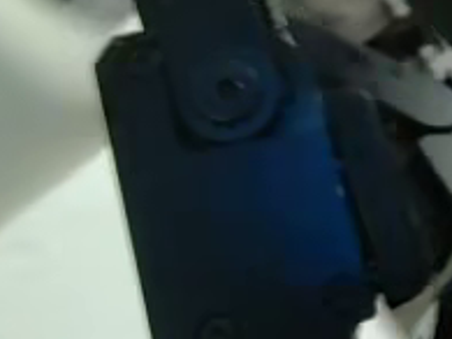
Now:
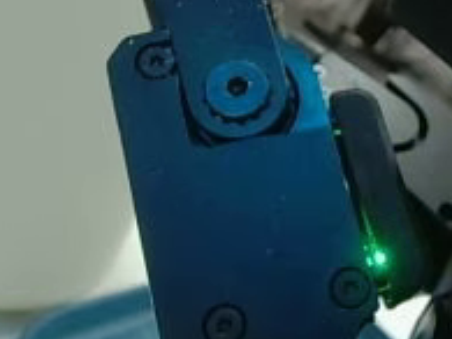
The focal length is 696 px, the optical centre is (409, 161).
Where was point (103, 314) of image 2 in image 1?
out of view
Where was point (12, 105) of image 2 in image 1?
out of view
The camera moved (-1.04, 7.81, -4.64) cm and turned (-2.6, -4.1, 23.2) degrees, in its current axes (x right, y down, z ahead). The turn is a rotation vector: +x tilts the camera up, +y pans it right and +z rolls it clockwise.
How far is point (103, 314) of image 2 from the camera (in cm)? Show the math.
Match in image 1: out of view, so can't triangulate
Estimated depth ≈ 27.0 cm
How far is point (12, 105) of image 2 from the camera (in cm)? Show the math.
Match in image 1: out of view, so can't triangulate
Estimated depth ≈ 21.9 cm
